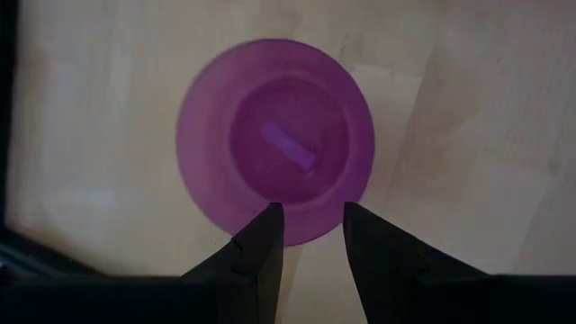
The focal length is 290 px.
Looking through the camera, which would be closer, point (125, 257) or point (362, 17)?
point (362, 17)

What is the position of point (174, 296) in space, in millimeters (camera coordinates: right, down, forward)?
(-14, 16, 35)

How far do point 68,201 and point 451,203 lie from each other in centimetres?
32.9

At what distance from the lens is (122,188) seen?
258 millimetres

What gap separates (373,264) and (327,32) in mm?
166

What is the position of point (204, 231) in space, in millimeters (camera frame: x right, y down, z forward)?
(-71, 55, 242)

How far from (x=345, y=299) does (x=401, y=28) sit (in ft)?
0.636

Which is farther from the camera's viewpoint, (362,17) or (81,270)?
(81,270)

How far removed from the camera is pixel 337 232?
21.4cm

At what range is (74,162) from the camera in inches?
10.53

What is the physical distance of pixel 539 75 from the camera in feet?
0.557

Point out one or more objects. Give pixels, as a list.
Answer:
- purple bowl (274, 135)

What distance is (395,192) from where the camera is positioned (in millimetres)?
199

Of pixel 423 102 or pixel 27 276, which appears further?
pixel 27 276

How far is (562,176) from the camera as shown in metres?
0.174

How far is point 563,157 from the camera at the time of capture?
172 mm

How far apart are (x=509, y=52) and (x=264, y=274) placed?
19.7 cm

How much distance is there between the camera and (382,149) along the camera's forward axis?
198mm
